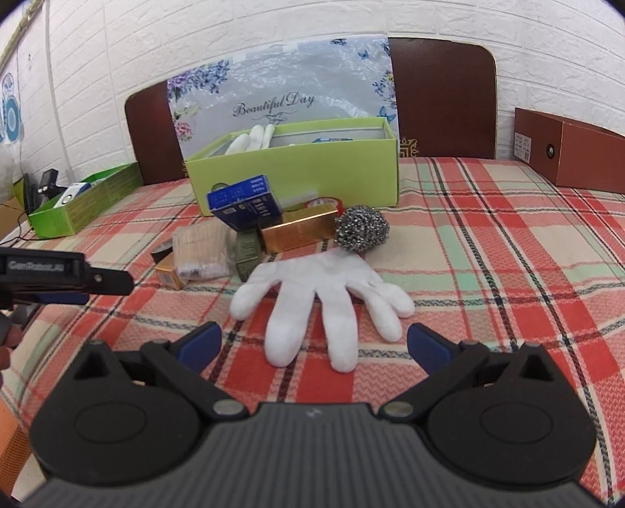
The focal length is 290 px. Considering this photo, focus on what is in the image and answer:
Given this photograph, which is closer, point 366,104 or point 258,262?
point 258,262

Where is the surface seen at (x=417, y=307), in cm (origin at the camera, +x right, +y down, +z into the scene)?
(8.0, 4.1, 20.8)

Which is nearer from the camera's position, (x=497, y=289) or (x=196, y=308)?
(x=497, y=289)

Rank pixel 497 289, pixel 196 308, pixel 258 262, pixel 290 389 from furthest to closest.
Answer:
pixel 258 262 → pixel 196 308 → pixel 497 289 → pixel 290 389

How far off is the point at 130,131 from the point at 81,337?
61.2 centimetres

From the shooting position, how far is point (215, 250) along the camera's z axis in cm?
27.8

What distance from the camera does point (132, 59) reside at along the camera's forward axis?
50.4cm

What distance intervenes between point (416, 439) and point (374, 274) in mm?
192

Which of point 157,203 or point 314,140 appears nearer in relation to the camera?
point 314,140

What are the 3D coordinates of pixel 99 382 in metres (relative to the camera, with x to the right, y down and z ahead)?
(-0.054, 0.033, 0.053)

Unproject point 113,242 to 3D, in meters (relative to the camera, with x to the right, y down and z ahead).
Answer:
(-0.322, -0.017, 0.389)

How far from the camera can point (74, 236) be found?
44.9 centimetres

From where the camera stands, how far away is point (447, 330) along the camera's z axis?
184mm

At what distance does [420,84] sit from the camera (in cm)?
44.9

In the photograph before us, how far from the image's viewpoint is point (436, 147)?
1.664ft

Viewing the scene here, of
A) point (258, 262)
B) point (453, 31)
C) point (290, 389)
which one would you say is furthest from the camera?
point (453, 31)

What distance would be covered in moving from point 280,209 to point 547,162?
0.448m

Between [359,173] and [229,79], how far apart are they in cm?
38.3

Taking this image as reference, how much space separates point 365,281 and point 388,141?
0.574ft

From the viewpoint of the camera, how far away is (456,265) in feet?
0.792

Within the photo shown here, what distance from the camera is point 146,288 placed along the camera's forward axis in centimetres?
27.3

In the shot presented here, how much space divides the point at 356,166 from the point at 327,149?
0.131 feet

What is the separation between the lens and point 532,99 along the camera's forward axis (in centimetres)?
41.3
